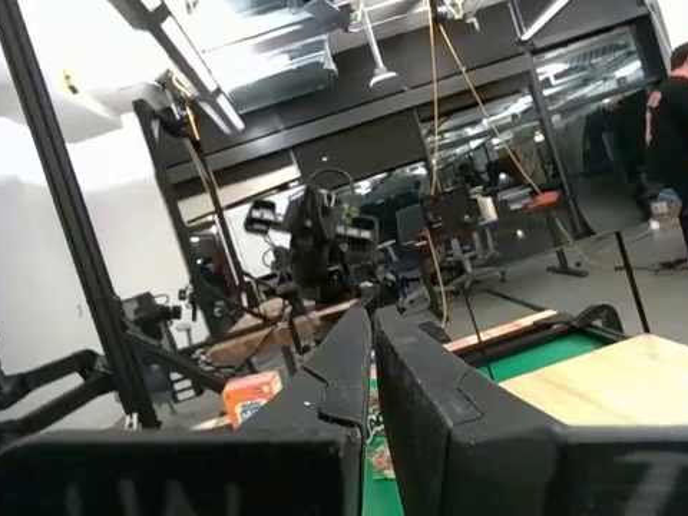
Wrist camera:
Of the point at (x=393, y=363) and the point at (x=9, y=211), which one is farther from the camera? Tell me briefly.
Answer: My answer is the point at (x=9, y=211).
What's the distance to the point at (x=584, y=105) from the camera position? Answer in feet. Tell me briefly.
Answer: The point at (x=584, y=105) sits about 15 ft away.
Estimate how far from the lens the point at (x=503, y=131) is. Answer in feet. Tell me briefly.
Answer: Depth: 15 ft.
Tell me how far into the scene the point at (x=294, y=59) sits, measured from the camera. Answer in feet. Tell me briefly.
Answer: Depth: 13 ft.
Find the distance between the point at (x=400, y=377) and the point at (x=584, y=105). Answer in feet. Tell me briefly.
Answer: It comes to 17 ft.
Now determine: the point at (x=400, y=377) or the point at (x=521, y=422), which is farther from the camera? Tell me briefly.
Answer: The farther one is the point at (x=400, y=377).
